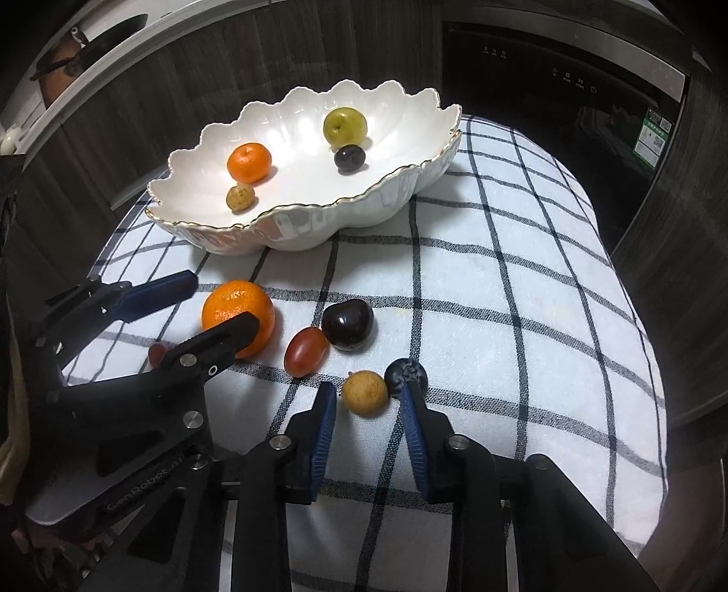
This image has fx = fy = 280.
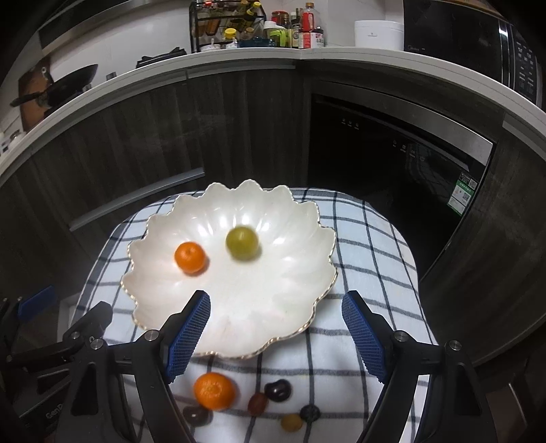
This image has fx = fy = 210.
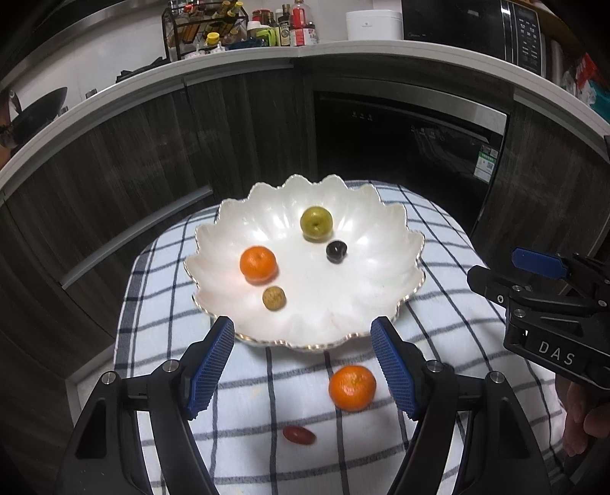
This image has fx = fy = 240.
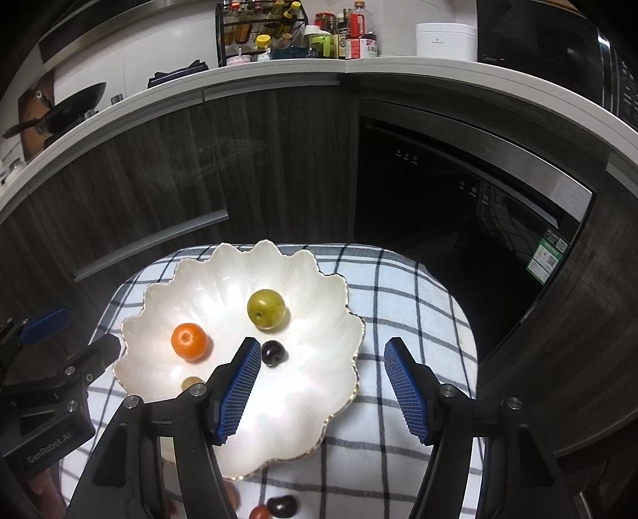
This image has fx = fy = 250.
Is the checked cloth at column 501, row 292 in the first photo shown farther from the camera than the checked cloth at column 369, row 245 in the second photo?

nope

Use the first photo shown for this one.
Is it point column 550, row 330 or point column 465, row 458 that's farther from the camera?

point column 550, row 330

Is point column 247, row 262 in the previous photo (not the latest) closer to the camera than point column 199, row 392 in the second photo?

nope

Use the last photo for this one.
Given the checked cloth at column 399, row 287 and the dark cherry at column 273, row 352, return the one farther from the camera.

the checked cloth

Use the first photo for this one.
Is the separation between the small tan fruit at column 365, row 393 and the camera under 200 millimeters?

yep

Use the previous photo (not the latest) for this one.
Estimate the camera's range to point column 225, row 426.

178 millimeters

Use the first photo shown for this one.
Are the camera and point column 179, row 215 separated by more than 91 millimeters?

yep

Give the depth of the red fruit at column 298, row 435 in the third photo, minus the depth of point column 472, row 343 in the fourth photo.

-111 millimeters

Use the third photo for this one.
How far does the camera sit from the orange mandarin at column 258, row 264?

278 millimeters

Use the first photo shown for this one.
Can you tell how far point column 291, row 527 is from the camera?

102 millimeters

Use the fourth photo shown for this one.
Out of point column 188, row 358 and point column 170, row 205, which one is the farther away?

point column 170, row 205

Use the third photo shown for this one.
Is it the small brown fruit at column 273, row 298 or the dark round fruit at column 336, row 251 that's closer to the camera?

the small brown fruit

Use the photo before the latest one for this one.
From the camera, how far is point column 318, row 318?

256 millimeters

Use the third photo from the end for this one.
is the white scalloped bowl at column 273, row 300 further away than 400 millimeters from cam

nope

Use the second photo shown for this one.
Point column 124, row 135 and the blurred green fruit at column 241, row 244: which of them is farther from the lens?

point column 124, row 135

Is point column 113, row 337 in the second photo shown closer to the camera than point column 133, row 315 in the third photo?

yep

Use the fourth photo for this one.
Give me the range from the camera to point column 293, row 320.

304 millimeters

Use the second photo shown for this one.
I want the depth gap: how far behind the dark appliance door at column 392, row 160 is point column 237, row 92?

96 millimeters

